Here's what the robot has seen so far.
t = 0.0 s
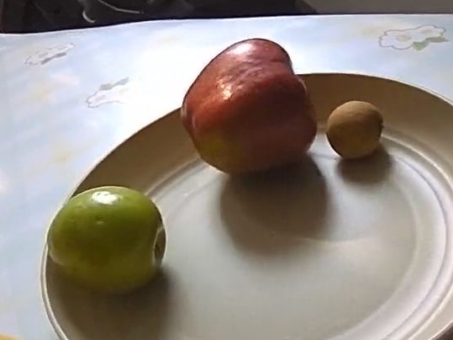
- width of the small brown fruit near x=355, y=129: 1.1 inches.
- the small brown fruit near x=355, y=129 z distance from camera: 11.2 inches.
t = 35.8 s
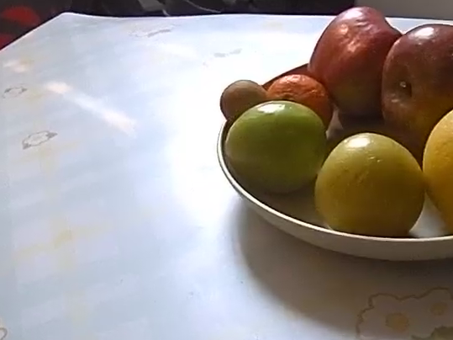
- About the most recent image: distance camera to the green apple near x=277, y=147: 11.6 inches.
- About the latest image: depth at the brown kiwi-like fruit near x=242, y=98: 12.8 inches.
